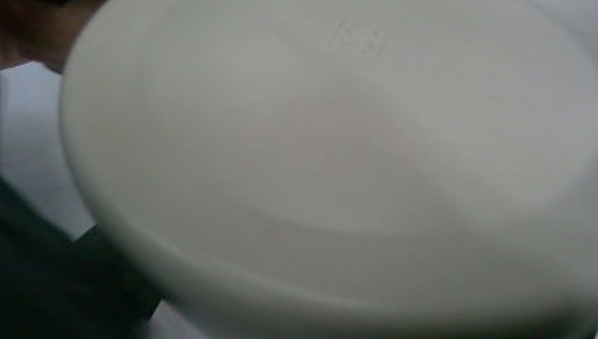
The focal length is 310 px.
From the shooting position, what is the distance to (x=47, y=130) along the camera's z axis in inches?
10.06

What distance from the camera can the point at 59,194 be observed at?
0.217 meters

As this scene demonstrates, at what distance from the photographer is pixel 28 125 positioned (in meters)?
0.259

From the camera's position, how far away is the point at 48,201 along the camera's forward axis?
213 millimetres

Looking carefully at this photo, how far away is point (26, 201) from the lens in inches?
8.41

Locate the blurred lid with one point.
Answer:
(339, 157)

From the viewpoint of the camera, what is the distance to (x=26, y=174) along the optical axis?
0.228 metres

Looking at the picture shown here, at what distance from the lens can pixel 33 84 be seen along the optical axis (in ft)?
0.949
